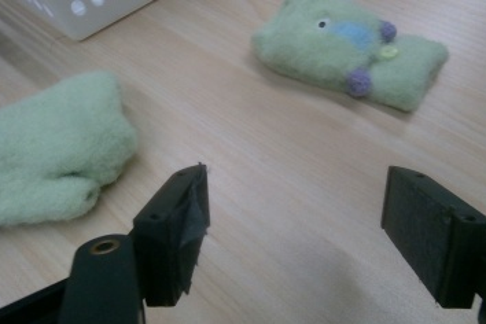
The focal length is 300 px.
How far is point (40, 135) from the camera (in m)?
0.144
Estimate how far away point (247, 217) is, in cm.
14.4
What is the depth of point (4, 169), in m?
0.137
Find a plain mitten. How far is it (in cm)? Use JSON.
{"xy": [43, 161], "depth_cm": 13.7}
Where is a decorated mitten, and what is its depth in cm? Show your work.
Pixel: (352, 52)
Opposite edges: (266, 22), (436, 74)
Span in pixels = √((436 - 266)² + (74 - 22)²) = 178 px
Physical span ≈ 11.3 cm
Distance from the camera = focal length × physical span / span in pixels = 300 × 11.3 / 178 = 19.0 cm
